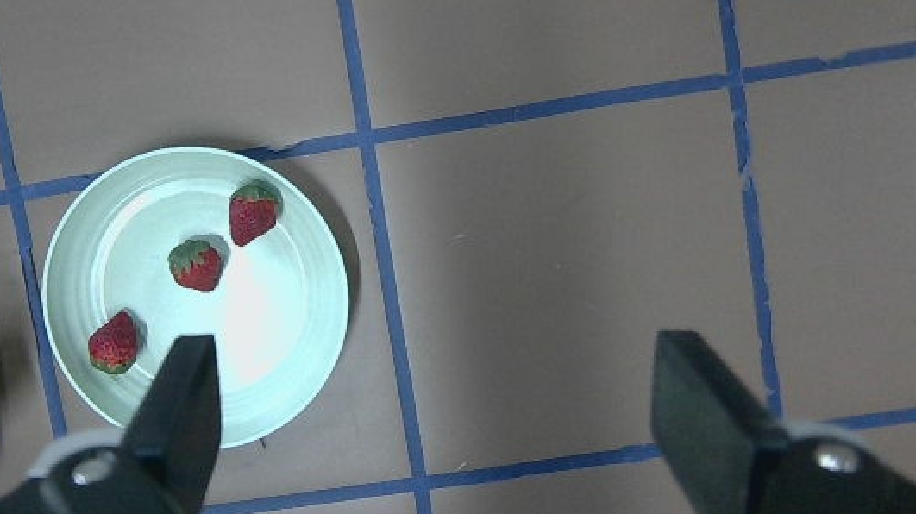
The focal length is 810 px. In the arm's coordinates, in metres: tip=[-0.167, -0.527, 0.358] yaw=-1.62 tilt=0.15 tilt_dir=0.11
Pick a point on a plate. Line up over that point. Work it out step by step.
Plate: pixel (273, 314)
Going straight down, the gripper lands at: (422, 185)
Error right in the image ≈ -0.098 m
Error up in the image ≈ -0.084 m
Image right, in the arm's axes = (cos(yaw), sin(yaw)) = (cos(-1.62), sin(-1.62)) = (-0.049, -0.999)
Image up, in the arm's axes = (-sin(yaw), cos(yaw)) = (0.999, -0.049)
Move = error right × image right + error up × image up = -0.098 × (-0.049, -0.999) + (-0.084) × (0.999, -0.049) = (-0.079, 0.102) m
Target = tip + move = (-0.167, -0.527) + (-0.079, 0.102) = (-0.246, -0.425) m
Distance to move = √((-0.079)² + 0.102²) = 0.129 m
Lined up before the move (within 0.02 m)? 0.129 ≥ 0.02, so no
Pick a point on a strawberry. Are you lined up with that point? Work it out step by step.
Strawberry: pixel (194, 259)
Going straight down, the gripper lands at: (422, 185)
Error right in the image ≈ -0.143 m
Error up in the image ≈ -0.042 m
Image right, in the arm's axes = (cos(yaw), sin(yaw)) = (cos(-1.62), sin(-1.62)) = (-0.049, -0.999)
Image up, in the arm's axes = (-sin(yaw), cos(yaw)) = (0.999, -0.049)
Move = error right × image right + error up × image up = -0.143 × (-0.049, -0.999) + (-0.042) × (0.999, -0.049) = (-0.035, 0.145) m
Target = tip + move = (-0.167, -0.527) + (-0.035, 0.145) = (-0.202, -0.382) m
Distance to move = √((-0.035)² + 0.145²) = 0.149 m
Lined up (within 0.02 m)? 0.149 ≥ 0.02, so no
